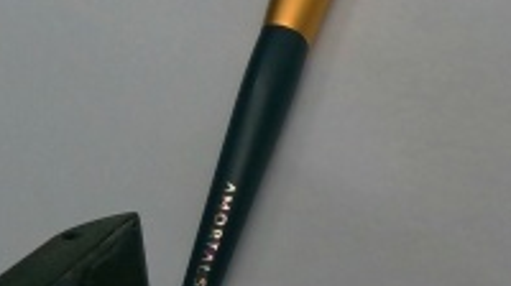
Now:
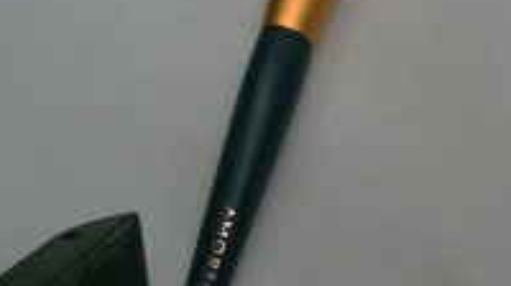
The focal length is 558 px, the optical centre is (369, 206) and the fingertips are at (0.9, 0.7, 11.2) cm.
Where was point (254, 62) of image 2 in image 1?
[254, 58]
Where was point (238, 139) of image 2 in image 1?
[239, 127]
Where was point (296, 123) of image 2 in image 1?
[293, 113]
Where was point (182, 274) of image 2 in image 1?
[188, 245]
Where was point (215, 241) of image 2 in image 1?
[218, 214]
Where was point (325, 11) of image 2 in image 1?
[321, 13]
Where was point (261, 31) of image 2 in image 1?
[262, 31]
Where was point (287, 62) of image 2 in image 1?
[285, 58]
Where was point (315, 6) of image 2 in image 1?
[311, 8]
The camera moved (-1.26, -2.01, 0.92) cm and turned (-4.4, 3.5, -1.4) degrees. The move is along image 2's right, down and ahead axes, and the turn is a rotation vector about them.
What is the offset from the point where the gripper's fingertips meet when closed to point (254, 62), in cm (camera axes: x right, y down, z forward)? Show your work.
Same point in image 1: (254, 58)
Lens distortion: small
Without the rotation = (254, 58) rotated by (4.4, -3.5, 1.4) degrees = (219, 5)
Disparity in y = 5 - 62 = -57 px
Pixels from centre = 5 - 206 = -201 px
Depth = (focal length * move down - pixels from centre * move ahead) / disparity = (558 * (-2.01) - (-201) * 0.92) / (-57) = (-1121.58 - (-184.92)) / (-57) = -936.66 / (-57) = 16.4 cm
Right of the camera = (x - centre x) * depth / focal length = (254 - 369) * 16.4 / 558 = -3.4 cm
Down from the camera = (y - centre y) * depth / focal length = (62 - 206) * 16.4 / 558 = -4.2 cm
Offset = (right, down, depth) - fingertips = (-3.4, -4.2, 16.4) - (0.9, 0.7, 11.2) = (-4.3, -4.9, 5.2) cm
Is that point where the fingertips would close? no
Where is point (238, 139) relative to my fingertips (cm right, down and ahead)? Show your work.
Same point in image 1: (239, 127)
Lens distortion: small
Without the rotation = (239, 127) rotated by (4.4, -3.5, 1.4) degrees = (203, 77)
Disparity in y = 77 - 139 = -62 px
Pixels from centre = 77 - 206 = -129 px
Depth = (focal length * move down - pixels from centre * move ahead) / disparity = (558 * (-2.01) - (-129) * 0.92) / (-62) = (-1121.58 - (-118.68)) / (-62) = -1002.9 / (-62) = 16.2 cm
Right of the camera = (x - centre x) * depth / focal length = (238 - 369) * 16.2 / 558 = -3.8 cm
Down from the camera = (y - centre y) * depth / focal length = (139 - 206) * 16.2 / 558 = -1.9 cm
Offset = (right, down, depth) - fingertips = (-3.8, -1.9, 16.2) - (0.9, 0.7, 11.2) = (-4.7, -2.6, 5.0) cm
Is that point where the fingertips would close? no
